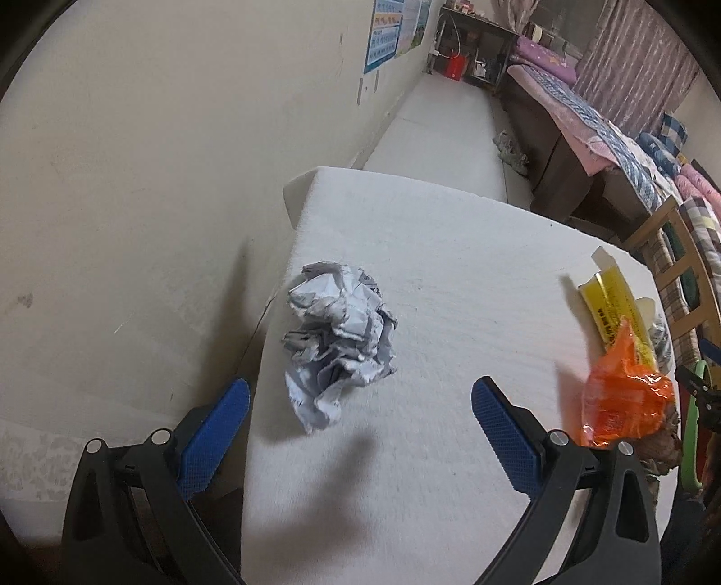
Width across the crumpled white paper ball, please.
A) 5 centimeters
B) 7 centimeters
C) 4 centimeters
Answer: A
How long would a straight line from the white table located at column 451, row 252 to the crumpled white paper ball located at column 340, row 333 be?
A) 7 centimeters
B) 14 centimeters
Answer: B
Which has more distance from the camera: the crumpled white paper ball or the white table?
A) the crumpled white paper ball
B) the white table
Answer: B
